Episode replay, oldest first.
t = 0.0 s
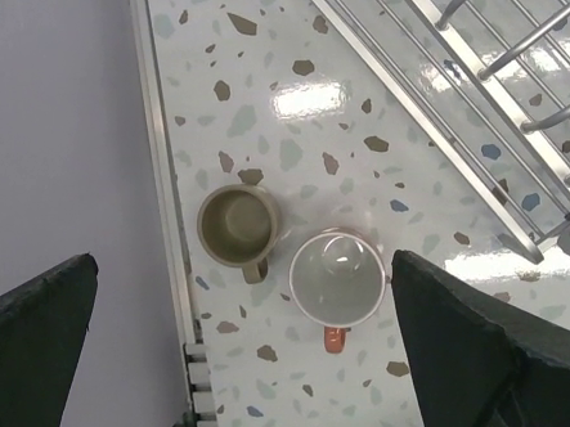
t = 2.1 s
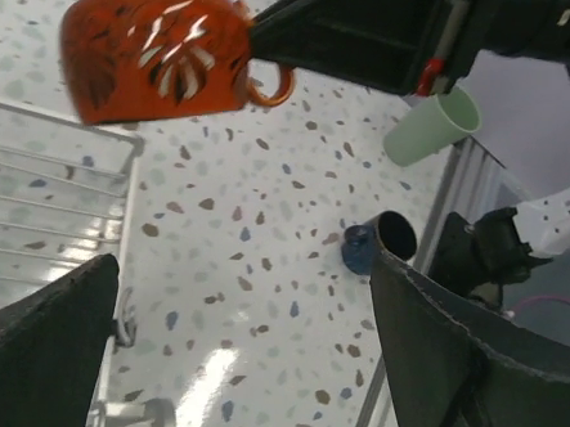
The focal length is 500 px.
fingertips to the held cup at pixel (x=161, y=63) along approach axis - 3.1 in
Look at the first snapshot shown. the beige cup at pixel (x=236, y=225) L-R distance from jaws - left: 0.9 in
